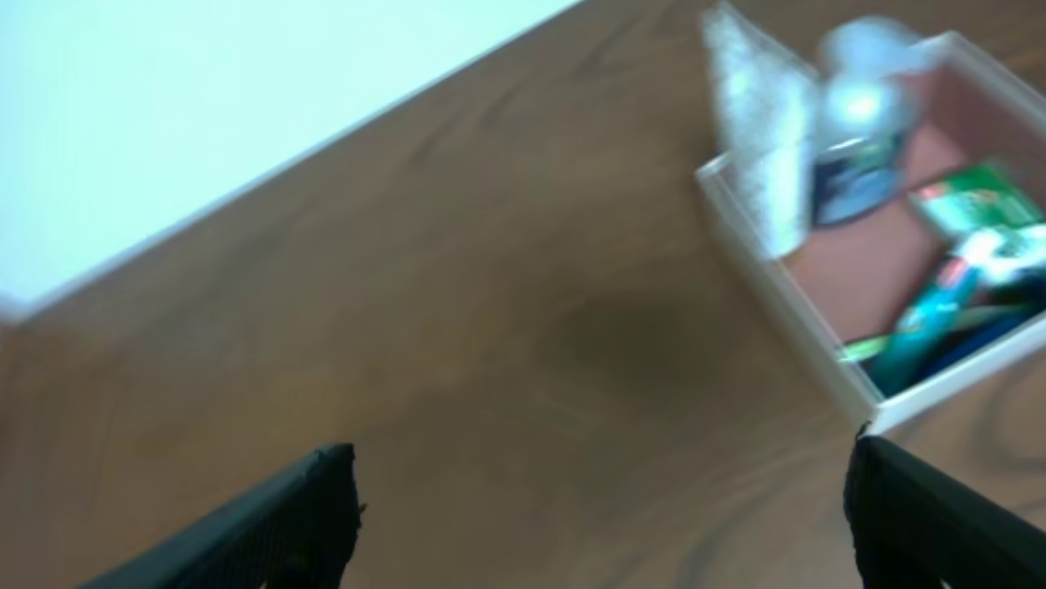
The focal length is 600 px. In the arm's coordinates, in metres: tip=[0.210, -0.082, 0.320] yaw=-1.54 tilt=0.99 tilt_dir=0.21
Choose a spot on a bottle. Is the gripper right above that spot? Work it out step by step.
Bottle: at (867, 114)
Going straight down, the gripper lands at: (722, 562)
Offset right in the image ≈ 0.116 m
Offset up in the image ≈ 0.235 m
Image right, in the arm's axes = (cos(yaw), sin(yaw)) = (cos(-1.54), sin(-1.54)) = (0.031, -1.000)
Image up, in the arm's axes = (-sin(yaw), cos(yaw)) = (1.000, 0.031)
Move = offset right * image right + offset up * image up = 0.116 * (0.031, -1.000) + 0.235 * (1.000, 0.031) = (0.239, -0.109) m
New position = tip + move = (0.210, -0.082) + (0.239, -0.109) = (0.449, -0.191) m
Length of the move = sqrt(0.239^2 + (-0.109)^2) = 0.263 m
Lined up (within 0.02 m)? 0.263 >= 0.02, so no
